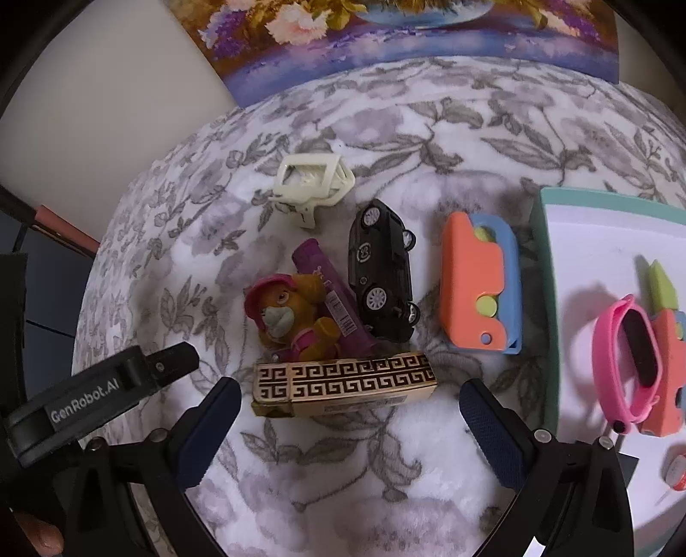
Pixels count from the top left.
- To grasp the patterned gold box, what opening width is needed?
- 1 inch
